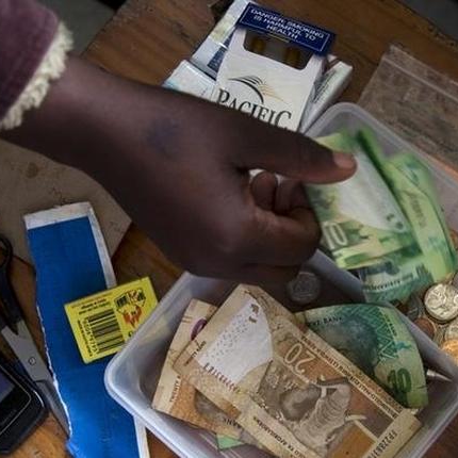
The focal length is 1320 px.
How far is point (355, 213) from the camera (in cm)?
74.2
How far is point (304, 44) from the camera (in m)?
0.827
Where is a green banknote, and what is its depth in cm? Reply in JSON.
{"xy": [424, 231], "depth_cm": 76.3}
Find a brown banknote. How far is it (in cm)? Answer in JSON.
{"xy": [183, 391], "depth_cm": 79.4}
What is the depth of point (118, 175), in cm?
66.7
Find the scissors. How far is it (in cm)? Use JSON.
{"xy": [5, 313], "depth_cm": 80.5}
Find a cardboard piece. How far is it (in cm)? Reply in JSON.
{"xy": [26, 194], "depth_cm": 81.7}
